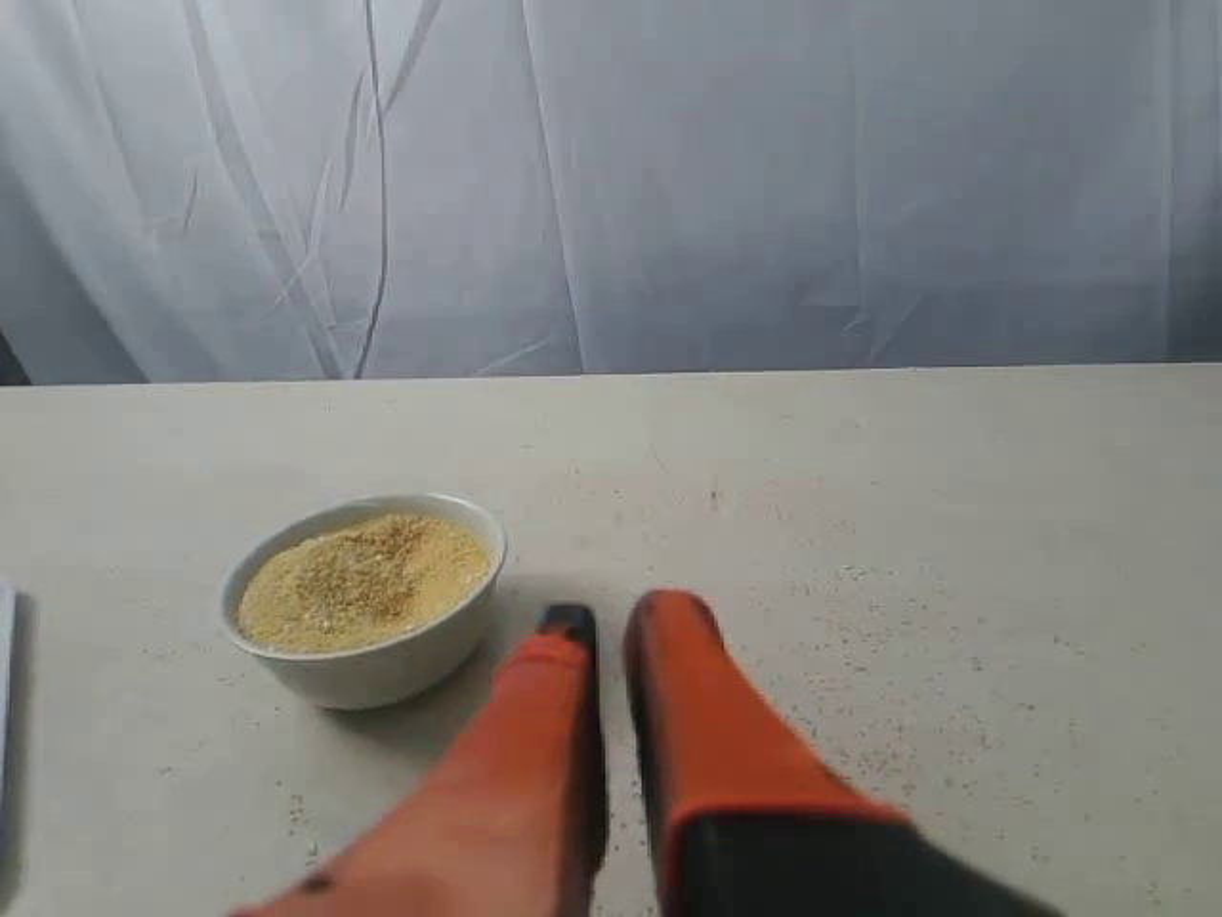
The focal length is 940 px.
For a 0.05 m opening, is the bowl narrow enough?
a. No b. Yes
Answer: a. No
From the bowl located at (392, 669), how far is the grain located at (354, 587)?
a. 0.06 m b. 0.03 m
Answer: a. 0.06 m
